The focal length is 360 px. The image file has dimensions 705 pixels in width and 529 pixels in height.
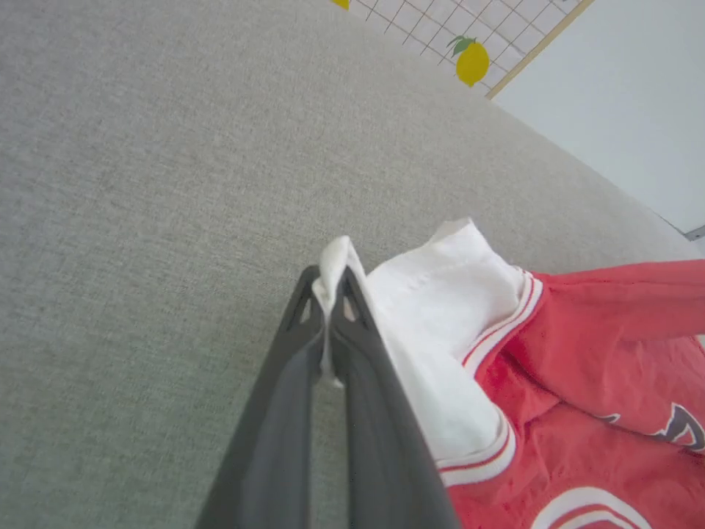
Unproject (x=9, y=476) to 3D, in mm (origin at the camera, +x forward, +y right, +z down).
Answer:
(100, -108, 68)

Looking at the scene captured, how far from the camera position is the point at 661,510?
9.28 inches

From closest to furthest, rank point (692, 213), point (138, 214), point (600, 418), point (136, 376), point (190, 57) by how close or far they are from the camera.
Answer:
point (136, 376) < point (138, 214) < point (190, 57) < point (600, 418) < point (692, 213)

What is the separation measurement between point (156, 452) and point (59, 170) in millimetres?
122

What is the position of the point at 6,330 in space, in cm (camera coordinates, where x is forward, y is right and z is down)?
(11.0, -12.0, 2.4)

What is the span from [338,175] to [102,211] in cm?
12.8

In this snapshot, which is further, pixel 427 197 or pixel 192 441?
pixel 427 197

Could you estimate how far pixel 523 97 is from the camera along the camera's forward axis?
108.5cm

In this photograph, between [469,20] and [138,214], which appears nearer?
[138,214]

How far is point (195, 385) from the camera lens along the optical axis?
0.136 meters

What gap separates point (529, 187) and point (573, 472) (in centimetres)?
22.7

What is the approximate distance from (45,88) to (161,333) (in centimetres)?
12.8

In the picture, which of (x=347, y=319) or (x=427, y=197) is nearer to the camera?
(x=347, y=319)

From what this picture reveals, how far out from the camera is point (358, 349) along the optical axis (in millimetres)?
77

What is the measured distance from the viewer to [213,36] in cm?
21.4

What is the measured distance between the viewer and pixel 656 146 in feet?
3.891

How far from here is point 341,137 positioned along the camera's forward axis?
233 millimetres

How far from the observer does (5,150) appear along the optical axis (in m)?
0.127

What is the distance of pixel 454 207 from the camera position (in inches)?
10.24

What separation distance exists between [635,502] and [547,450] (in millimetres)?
78

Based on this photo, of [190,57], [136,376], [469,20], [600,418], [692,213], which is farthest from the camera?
[692,213]

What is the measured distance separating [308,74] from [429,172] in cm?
11.1

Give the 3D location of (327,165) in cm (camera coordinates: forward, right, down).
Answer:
(21.5, -1.6, -6.1)
